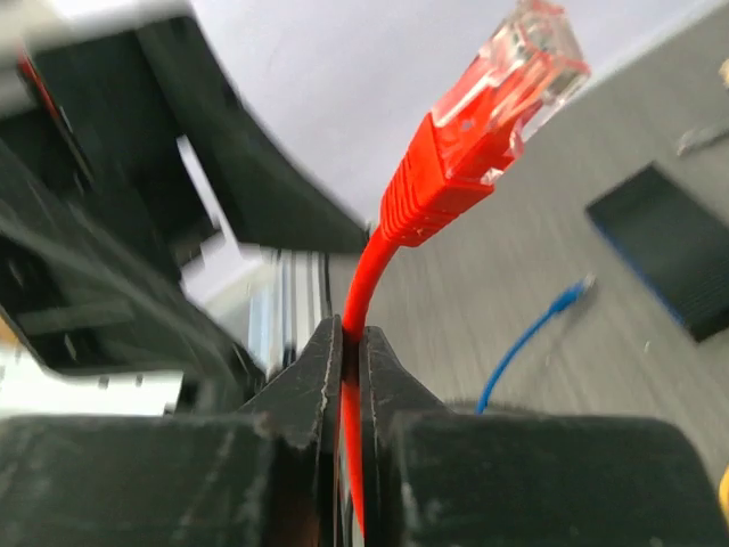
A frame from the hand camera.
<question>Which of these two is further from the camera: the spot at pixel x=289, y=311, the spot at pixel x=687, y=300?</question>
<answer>The spot at pixel x=289, y=311.</answer>
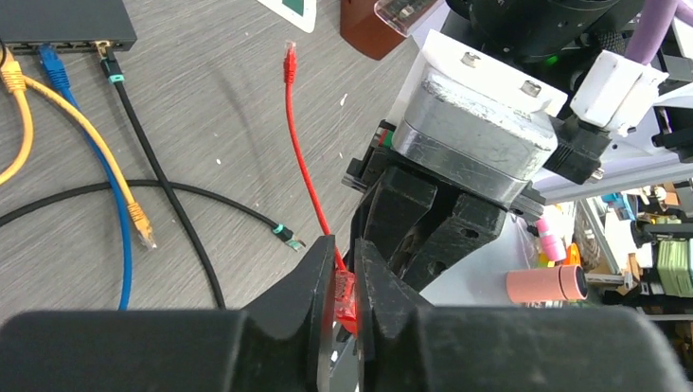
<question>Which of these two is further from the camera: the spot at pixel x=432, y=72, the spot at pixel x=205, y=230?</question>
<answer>The spot at pixel x=205, y=230.</answer>
